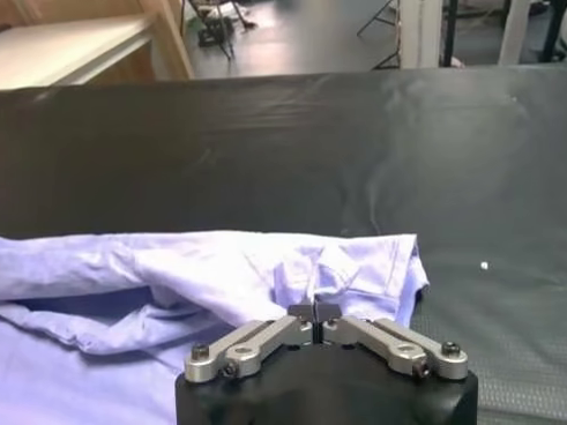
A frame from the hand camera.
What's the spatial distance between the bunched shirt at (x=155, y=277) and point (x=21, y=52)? 1183 mm
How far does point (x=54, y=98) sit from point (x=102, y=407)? 678 mm
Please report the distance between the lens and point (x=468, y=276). 281 mm
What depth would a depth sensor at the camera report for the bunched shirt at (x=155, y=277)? 271 mm
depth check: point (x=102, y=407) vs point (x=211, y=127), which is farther Point (x=211, y=127)
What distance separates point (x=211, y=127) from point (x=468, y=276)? 386 mm
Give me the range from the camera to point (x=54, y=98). 737 mm
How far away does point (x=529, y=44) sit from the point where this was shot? 2392 mm
